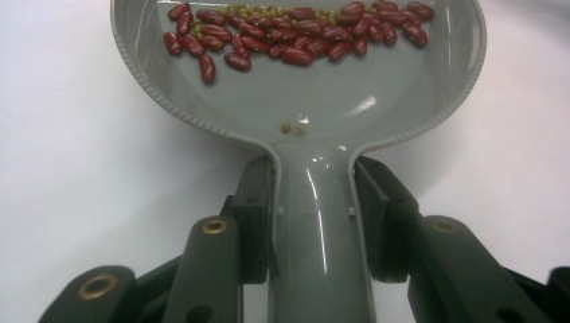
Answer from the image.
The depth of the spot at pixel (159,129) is 0.165 m.
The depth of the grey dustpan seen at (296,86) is 0.186 m.
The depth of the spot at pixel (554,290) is 0.058 m.
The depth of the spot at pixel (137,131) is 0.162 m.
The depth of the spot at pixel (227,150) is 0.164 m.
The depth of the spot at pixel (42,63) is 0.185 m.
